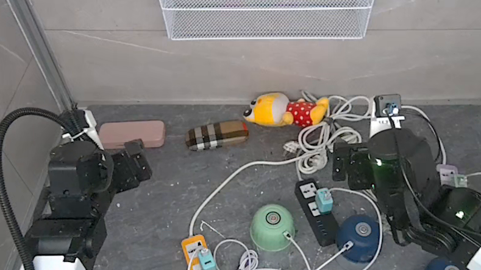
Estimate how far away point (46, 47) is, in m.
1.105
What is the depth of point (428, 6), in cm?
102.9
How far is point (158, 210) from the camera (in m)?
1.026
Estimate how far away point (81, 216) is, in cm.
57.7
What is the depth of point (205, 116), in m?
1.200
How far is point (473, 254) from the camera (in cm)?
48.2
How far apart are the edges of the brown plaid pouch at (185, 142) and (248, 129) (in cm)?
16.1
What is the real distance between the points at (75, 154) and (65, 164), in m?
0.021
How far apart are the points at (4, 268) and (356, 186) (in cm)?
80.7
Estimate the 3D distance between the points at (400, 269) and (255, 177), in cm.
38.6
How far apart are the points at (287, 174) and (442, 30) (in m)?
0.520
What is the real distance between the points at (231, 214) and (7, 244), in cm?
50.8
